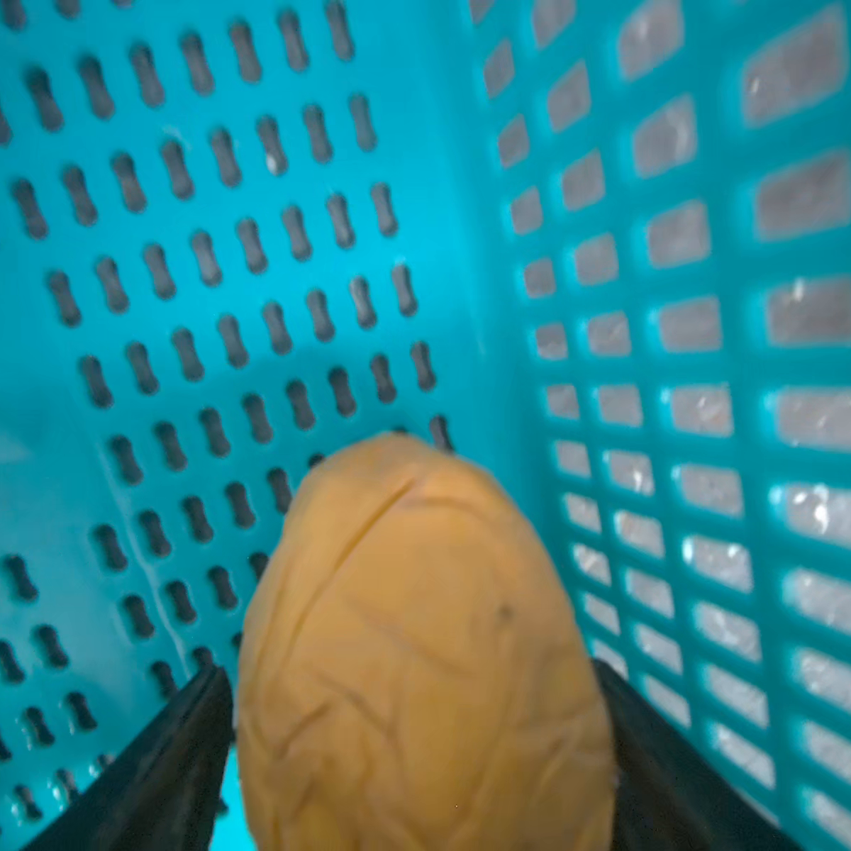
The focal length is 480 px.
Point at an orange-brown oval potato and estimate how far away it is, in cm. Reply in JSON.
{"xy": [448, 696], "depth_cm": 6.1}
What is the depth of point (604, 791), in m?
0.07
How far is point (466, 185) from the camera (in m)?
0.09
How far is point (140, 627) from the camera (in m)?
0.10
